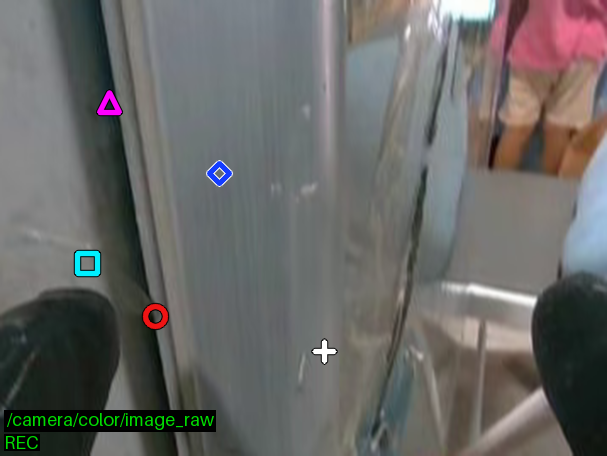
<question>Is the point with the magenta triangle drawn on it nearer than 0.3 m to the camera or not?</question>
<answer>yes</answer>
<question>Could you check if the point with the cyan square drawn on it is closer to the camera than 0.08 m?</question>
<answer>no</answer>
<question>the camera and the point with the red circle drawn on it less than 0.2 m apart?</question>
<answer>yes</answer>
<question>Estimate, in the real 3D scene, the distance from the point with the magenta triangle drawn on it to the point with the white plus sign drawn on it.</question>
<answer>0.057 m</answer>
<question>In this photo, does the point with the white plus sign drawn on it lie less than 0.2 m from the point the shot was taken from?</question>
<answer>yes</answer>
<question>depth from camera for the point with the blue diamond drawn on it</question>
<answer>0.104 m</answer>
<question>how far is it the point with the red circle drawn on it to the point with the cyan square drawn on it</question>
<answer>0.014 m</answer>
